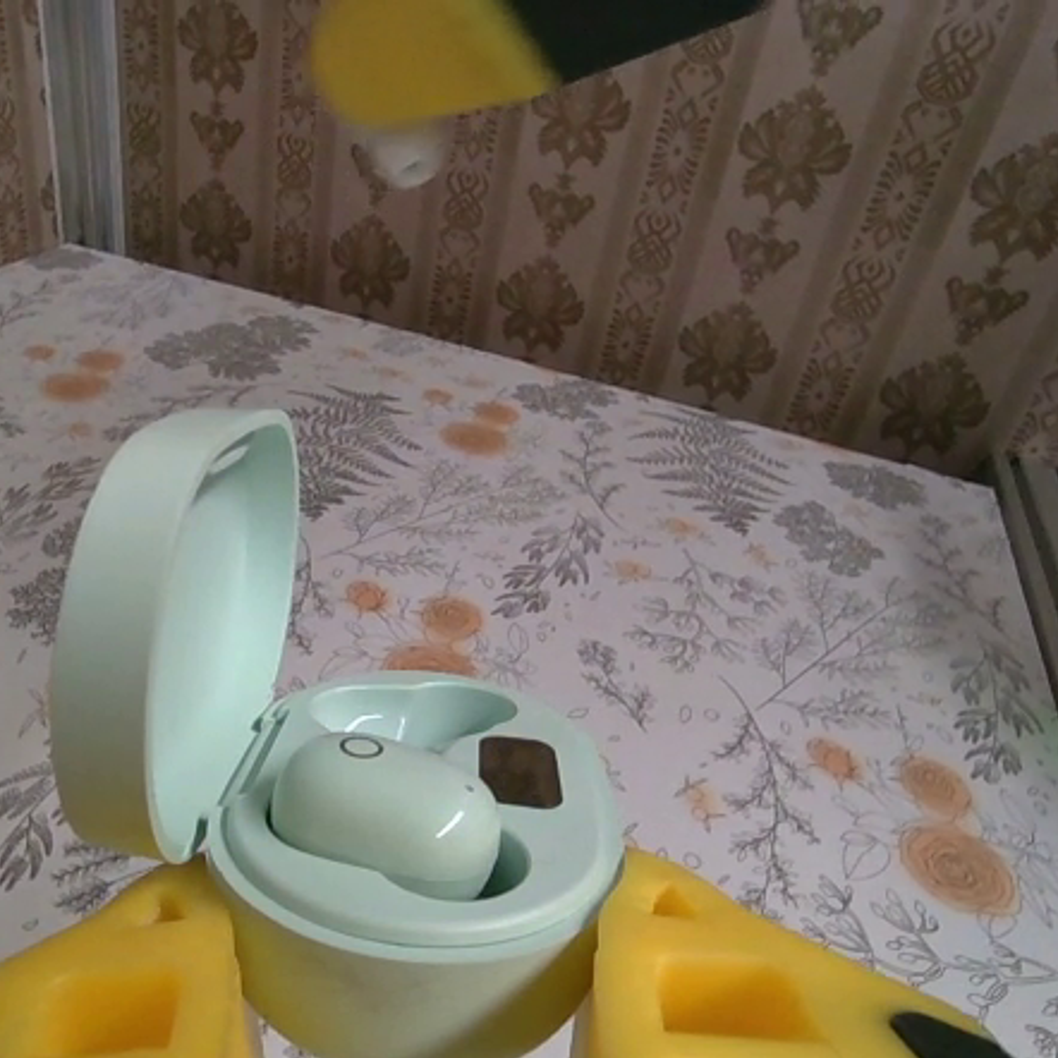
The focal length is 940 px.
Looking through the camera, the charging case seen at (x=396, y=982) is about 73 mm away.
A ruler laid along the pale earbud seen at (x=365, y=800) would read about 20 mm.
The direct distance between the charging case seen at (x=396, y=982) and the pale earbud seen at (x=365, y=800) works out to 15 mm.
A gripper closing on the pale earbud seen at (x=365, y=800) needs an opening of about 12 mm.
The camera's distance to the pale earbud seen at (x=365, y=800) comes out to 80 mm.
